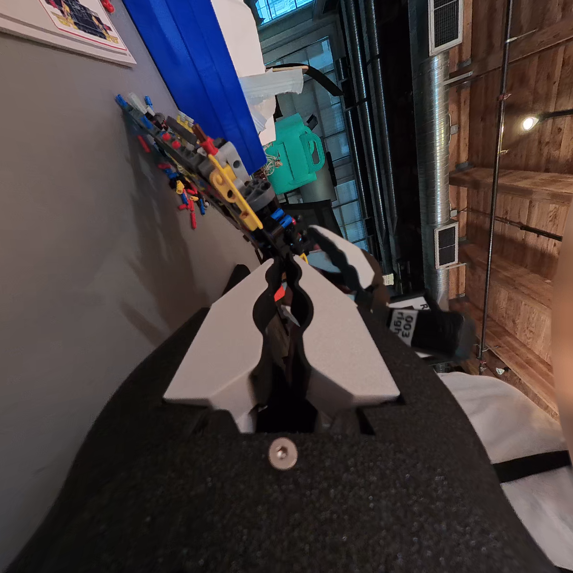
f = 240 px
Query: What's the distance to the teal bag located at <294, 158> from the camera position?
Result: 49.1 in
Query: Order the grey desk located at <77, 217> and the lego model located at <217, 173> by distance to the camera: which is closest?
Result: The lego model
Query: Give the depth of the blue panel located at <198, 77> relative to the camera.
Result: 13.4 in
